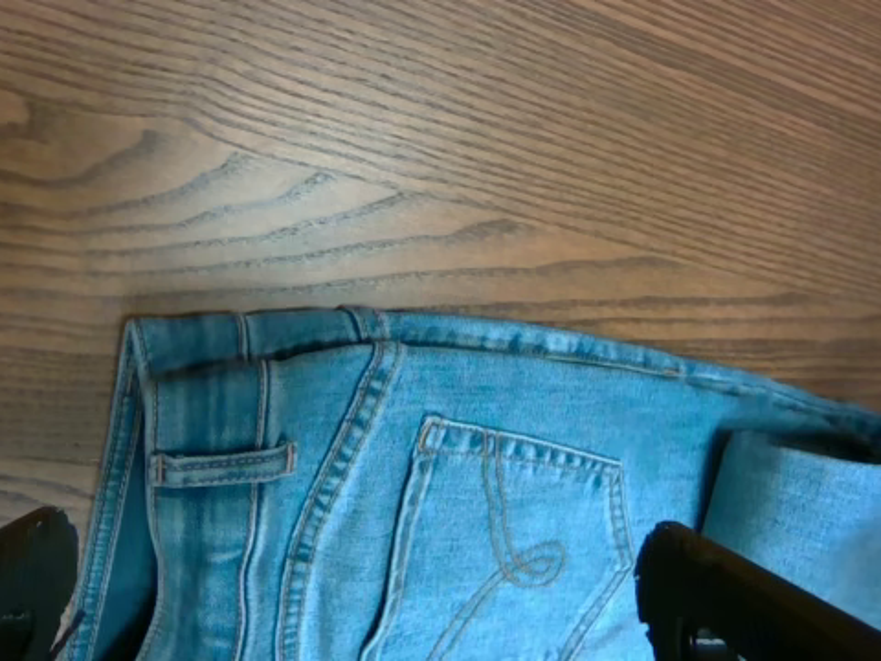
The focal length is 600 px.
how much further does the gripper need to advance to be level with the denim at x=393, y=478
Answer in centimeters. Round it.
11

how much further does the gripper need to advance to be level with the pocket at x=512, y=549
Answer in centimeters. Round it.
13

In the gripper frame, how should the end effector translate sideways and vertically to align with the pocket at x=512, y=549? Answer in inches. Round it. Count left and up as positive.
(-3, -5)

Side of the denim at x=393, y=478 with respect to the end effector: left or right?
right

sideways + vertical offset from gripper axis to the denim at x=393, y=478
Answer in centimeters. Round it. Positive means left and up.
(-1, -8)

